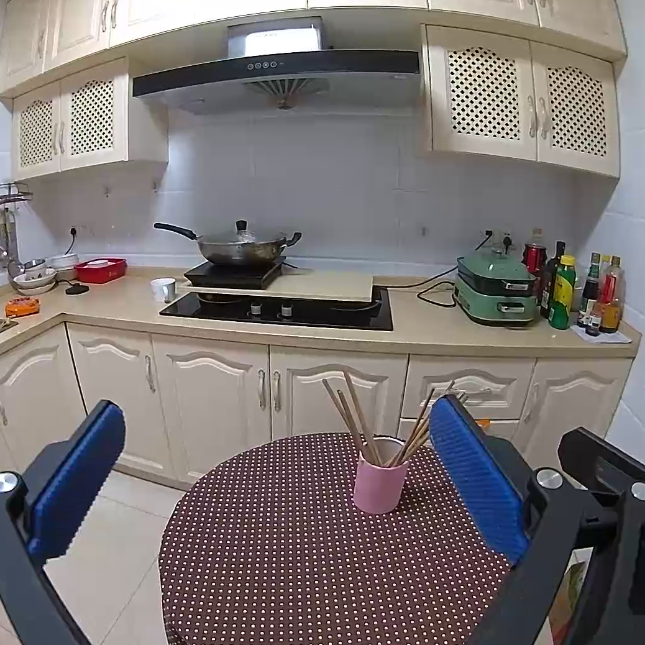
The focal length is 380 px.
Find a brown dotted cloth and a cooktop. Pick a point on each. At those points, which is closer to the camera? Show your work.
Brown dotted cloth: pixel (300, 600), depth ~ 37.9 cm
Cooktop: pixel (373, 314), depth ~ 117.9 cm
Comparison: 37.9 < 117.9
Closer to the camera: brown dotted cloth
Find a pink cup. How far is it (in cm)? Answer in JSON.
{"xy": [376, 485], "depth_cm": 51.0}
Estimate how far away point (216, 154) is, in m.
1.525
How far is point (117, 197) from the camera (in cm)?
169.1
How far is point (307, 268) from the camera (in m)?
1.558
